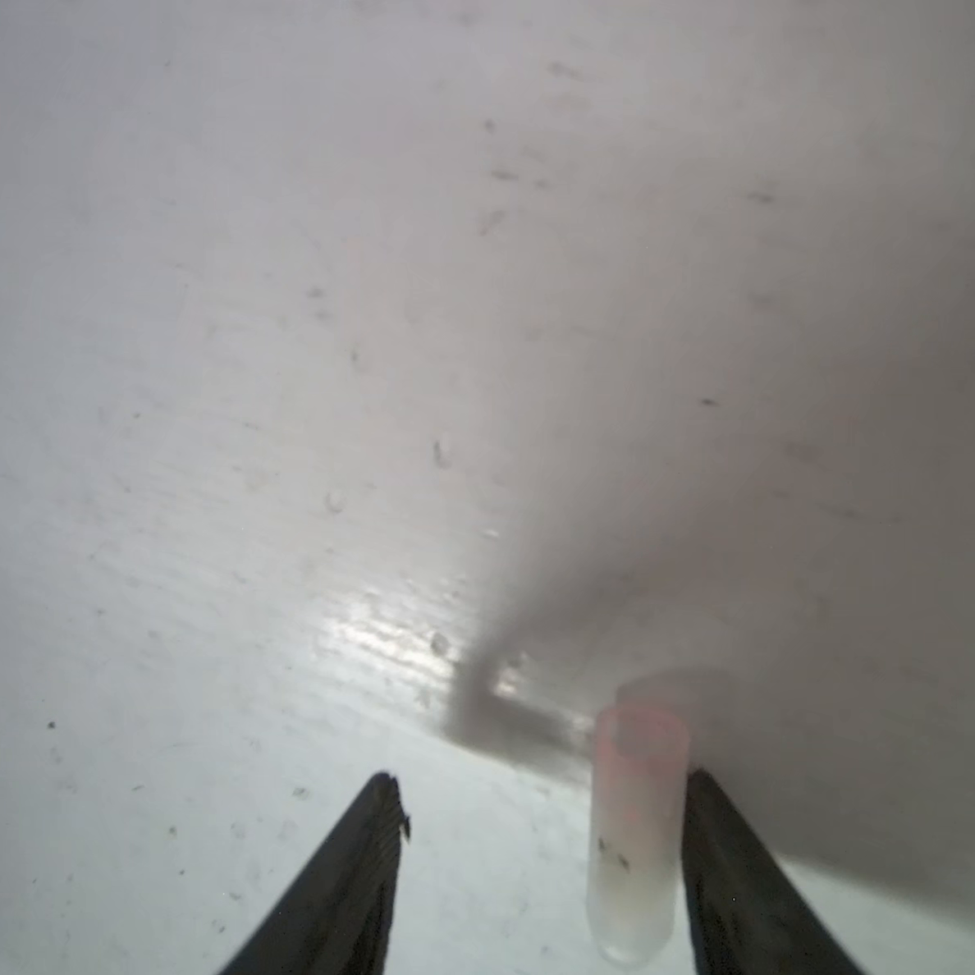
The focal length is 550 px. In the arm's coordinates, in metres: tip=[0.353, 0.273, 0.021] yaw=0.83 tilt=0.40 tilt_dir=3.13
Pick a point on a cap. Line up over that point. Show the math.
Cap: pixel (635, 835)
Going straight down, the gripper lands at: (549, 762)
Error right in the image ≈ 0.017 m
Error up in the image ≈ -0.006 m
Image right, in the arm's axes = (cos(yaw), sin(yaw)) = (cos(0.83), sin(0.83)) = (0.675, 0.738)
Image up, in the arm's axes = (-sin(yaw), cos(yaw)) = (-0.738, 0.675)
Move = error right × image right + error up × image up = 0.017 × (0.675, 0.738) + (-0.006) × (-0.738, 0.675) = (0.016, 0.008) m
Goal = tip + move = (0.353, 0.273) + (0.016, 0.008) = (0.369, 0.281) m
Distance to move = √(0.016² + 0.008²) = 0.018 m
Lined up before moving (within 0.02 m)? 0.018 < 0.02, so yes
